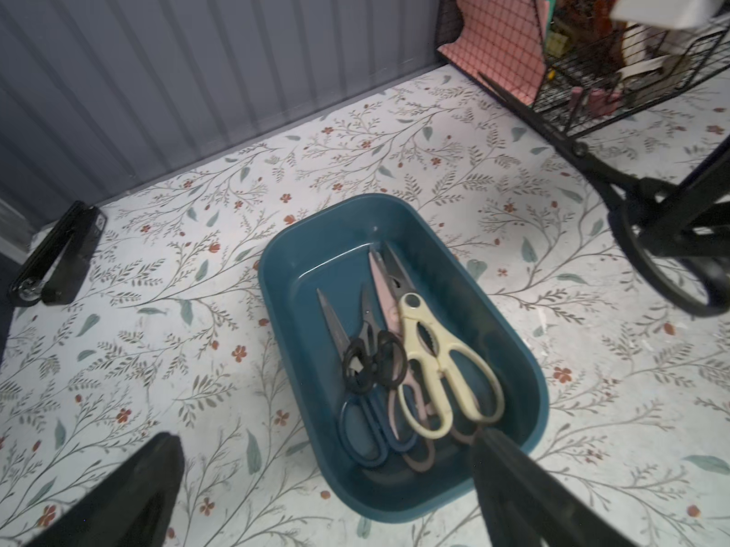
> open gripper how much for the black stapler-like bar seen at [72, 238]? Answer in a sentence.
The span of the black stapler-like bar seen at [72, 238] from edge to edge is 7.1 centimeters.
> Between the black stapler-like bar seen at [72, 238] and the cream-handled scissors seen at [440, 369], which is further from where the shot was taken? Answer in a sentence.
Checking the cream-handled scissors seen at [440, 369] against the black stapler-like bar seen at [72, 238], the farther from the camera turns out to be the black stapler-like bar.
